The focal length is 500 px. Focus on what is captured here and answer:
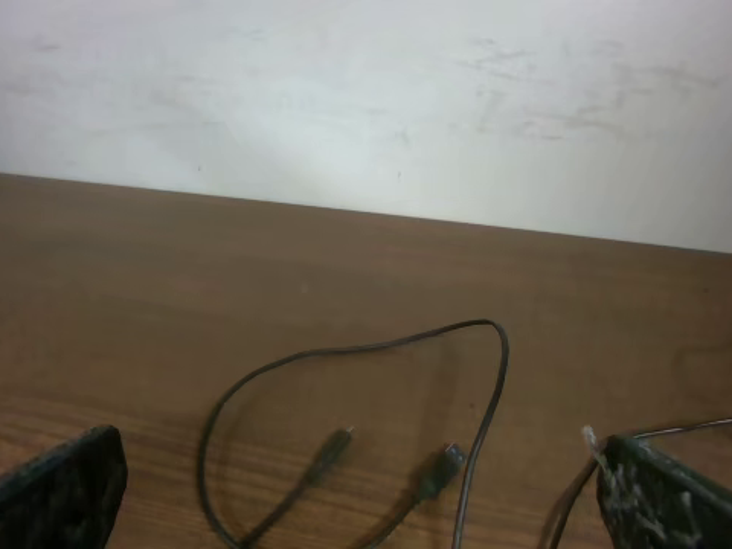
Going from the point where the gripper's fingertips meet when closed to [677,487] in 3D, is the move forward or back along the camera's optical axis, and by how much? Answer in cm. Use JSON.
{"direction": "back", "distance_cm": 2.3}

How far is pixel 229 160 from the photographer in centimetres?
64.1

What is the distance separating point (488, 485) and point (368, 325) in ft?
0.563

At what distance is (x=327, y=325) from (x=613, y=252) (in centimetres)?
35.8

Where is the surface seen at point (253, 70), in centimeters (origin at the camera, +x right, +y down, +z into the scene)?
(-13.2, -24.0, 58.1)

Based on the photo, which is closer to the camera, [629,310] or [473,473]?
[473,473]

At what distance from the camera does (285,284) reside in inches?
18.75

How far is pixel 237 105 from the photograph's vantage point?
0.605 metres

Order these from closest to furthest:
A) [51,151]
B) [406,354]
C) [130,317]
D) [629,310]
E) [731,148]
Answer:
[406,354]
[130,317]
[629,310]
[731,148]
[51,151]

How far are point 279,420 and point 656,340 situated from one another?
1.058 feet

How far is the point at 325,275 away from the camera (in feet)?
1.622

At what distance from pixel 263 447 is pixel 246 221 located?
0.347 metres

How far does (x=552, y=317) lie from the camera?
0.445 metres

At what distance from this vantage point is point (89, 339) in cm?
39.1

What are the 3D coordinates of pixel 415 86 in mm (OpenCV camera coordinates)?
(56, -213, 558)

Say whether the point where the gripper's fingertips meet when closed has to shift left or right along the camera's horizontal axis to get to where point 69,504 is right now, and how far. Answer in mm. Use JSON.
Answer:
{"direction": "left", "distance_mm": 47}

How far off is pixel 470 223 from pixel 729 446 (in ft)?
1.194

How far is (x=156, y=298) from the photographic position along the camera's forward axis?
44.6cm

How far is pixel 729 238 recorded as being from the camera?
1.876 ft

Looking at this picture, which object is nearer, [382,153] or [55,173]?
[382,153]

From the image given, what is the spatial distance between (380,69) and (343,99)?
55 mm

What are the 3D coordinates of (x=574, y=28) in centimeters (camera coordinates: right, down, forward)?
(21.3, -25.2, 50.1)

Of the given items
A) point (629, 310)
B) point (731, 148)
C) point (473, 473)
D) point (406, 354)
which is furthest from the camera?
point (731, 148)

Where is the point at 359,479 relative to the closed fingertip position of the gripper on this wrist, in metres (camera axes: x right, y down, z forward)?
(-0.004, 0.085, 0.193)

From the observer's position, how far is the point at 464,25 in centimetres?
52.0

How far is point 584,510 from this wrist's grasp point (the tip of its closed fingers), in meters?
0.240

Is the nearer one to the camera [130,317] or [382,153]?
[130,317]
